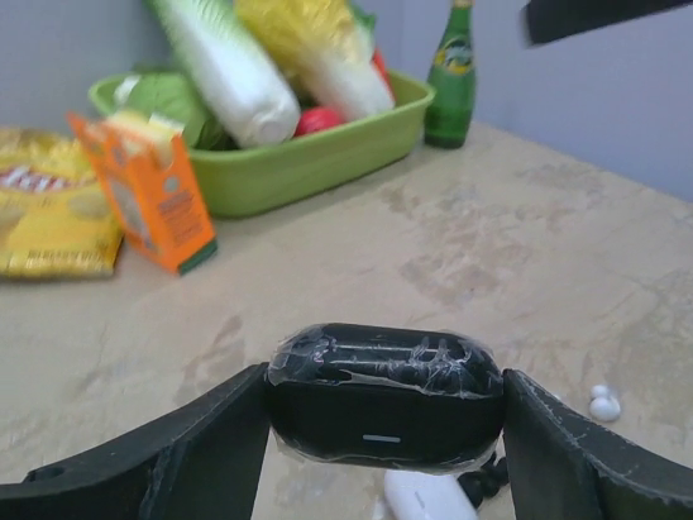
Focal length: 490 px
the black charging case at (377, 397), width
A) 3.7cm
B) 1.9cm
A

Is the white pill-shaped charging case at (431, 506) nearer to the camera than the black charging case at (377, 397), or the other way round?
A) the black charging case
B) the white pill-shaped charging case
A

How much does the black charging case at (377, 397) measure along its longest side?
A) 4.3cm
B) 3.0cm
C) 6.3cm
C

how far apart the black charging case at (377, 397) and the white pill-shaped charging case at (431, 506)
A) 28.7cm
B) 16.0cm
B

